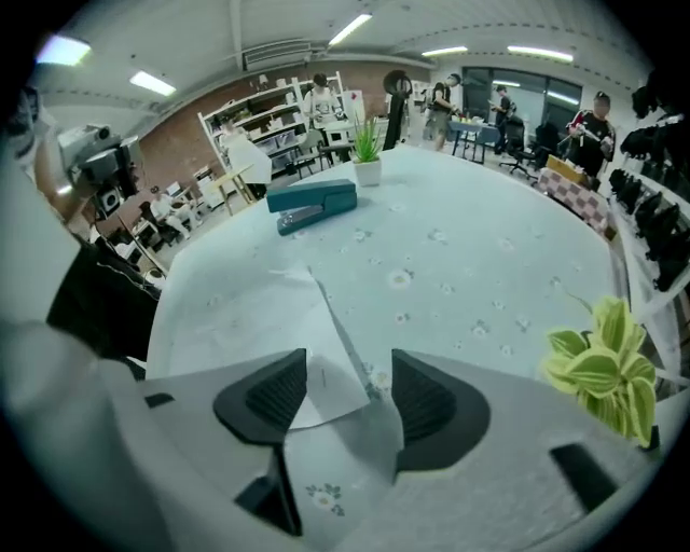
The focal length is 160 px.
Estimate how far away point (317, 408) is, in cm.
9.3
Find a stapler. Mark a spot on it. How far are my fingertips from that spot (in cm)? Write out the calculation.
Where the fingertips would meet: pixel (336, 348), depth ≈ 10.7 cm
Stapler: pixel (307, 204), depth ≈ 21.6 cm
Forward = object depth - fingertip depth = 21.6 - 10.7 = 10.9 cm
Right of the fingertips ≈ -4.8 cm
Down from the fingertips ≈ -14.9 cm
Total distance = sqrt(forward^2 + right^2 + down^2) = sqrt(10.9^2 + (-4.8)^2 + (-14.9)^2) = 19.1 cm
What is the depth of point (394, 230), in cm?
19.7
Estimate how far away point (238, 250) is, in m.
0.24
